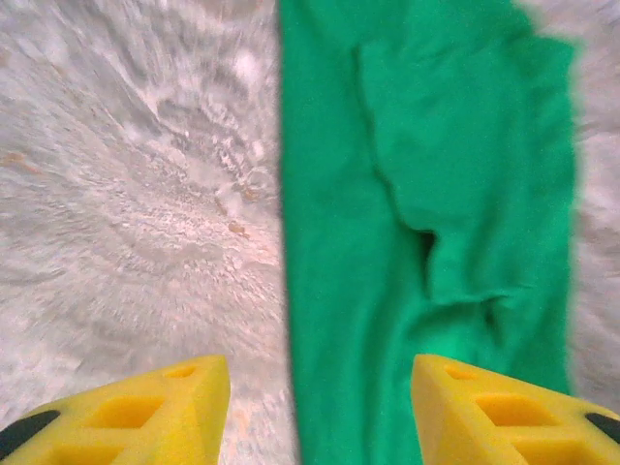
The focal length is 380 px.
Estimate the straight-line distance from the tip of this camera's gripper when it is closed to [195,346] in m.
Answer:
0.11

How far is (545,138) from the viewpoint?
1.009 ft

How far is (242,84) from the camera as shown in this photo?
20.7cm

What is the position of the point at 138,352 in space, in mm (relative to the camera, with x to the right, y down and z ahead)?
(-79, 53, 169)

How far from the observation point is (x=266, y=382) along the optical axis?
19.1 centimetres

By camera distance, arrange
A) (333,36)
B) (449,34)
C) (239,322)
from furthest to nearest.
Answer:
(449,34) → (333,36) → (239,322)

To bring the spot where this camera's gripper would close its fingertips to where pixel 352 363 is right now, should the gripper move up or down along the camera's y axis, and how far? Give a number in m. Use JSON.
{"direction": "down", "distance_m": 0.036}

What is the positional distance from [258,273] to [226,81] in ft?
0.34

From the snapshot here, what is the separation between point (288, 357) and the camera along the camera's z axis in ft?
0.65

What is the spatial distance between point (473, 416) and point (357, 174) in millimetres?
174

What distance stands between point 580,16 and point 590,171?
156 millimetres

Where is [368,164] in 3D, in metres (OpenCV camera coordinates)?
(0.032, -0.041, 0.229)

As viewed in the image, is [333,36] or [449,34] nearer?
[333,36]

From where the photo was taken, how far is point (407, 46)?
25.5 cm

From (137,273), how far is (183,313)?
0.092 feet

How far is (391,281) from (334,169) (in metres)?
0.07

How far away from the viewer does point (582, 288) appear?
0.31 m

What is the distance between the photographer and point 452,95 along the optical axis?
10.54 inches

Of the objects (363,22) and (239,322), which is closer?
(239,322)

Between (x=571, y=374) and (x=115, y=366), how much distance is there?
1.017 feet

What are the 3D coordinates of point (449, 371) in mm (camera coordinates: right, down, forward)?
(28, 29, 79)

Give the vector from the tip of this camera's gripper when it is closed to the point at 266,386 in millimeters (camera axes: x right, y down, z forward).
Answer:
(-25, 42, 98)

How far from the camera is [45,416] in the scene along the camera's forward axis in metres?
0.06

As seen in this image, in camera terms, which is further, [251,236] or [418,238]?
[418,238]

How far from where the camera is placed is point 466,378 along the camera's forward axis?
0.249 feet

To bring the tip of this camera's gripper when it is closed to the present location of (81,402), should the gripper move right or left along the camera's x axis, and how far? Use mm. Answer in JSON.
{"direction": "left", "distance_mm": 43}

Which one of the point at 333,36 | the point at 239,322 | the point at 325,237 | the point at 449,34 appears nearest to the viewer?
the point at 239,322
